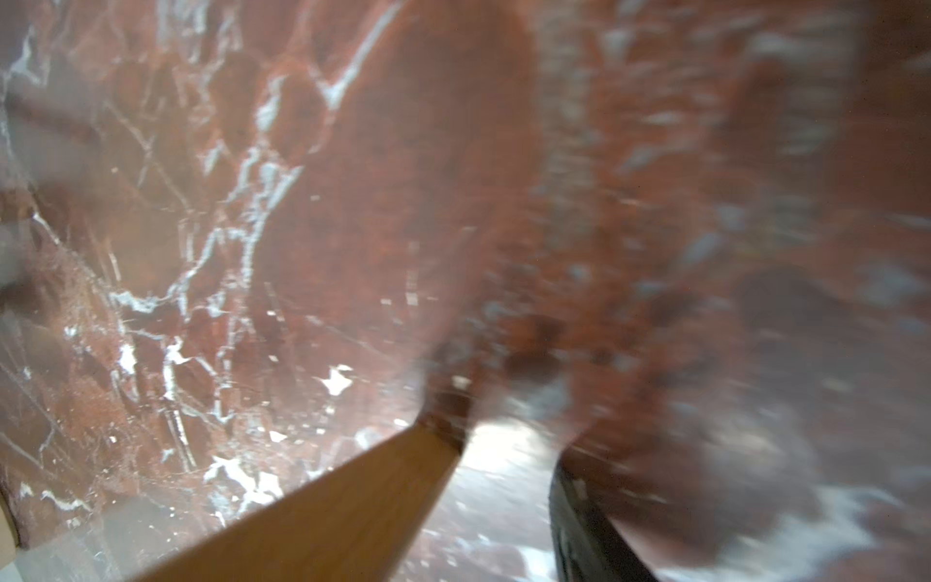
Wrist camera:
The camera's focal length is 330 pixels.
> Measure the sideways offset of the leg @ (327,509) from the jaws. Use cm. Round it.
Left by 3 cm
